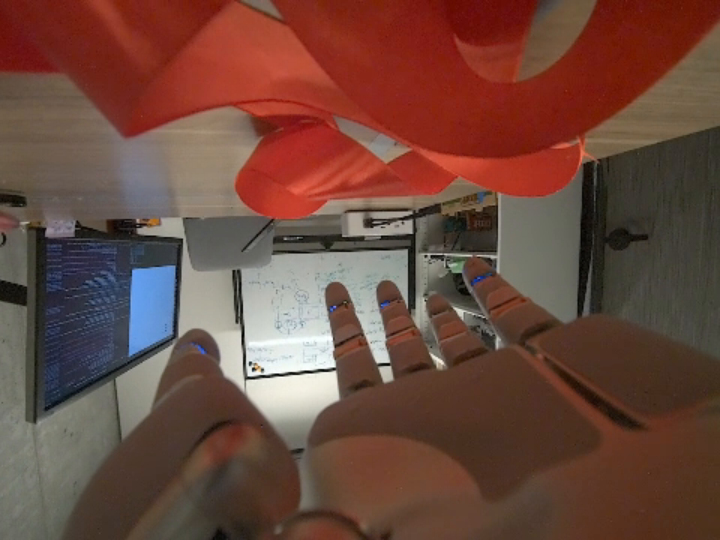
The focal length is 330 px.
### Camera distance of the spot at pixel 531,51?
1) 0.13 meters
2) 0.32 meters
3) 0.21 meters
1)

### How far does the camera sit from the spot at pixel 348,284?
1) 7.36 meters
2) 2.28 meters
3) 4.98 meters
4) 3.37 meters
2)

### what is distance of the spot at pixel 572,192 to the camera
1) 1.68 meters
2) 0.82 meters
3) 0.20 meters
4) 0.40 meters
1)

